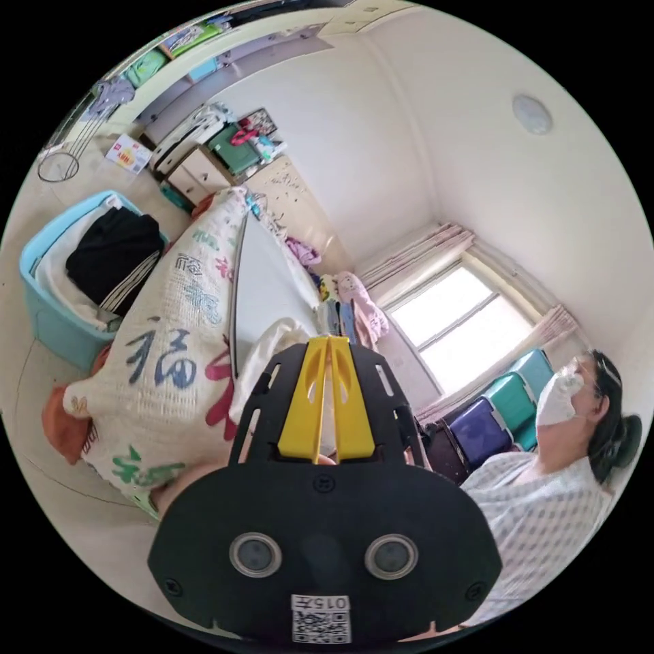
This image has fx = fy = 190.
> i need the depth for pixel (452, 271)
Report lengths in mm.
~2566 millimetres
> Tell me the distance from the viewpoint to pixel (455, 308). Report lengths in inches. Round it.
~91 inches
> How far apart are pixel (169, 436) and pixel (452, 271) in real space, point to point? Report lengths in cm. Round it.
~341 centimetres
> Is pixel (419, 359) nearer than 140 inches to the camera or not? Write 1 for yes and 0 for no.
1
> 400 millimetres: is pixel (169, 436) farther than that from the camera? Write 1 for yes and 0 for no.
0
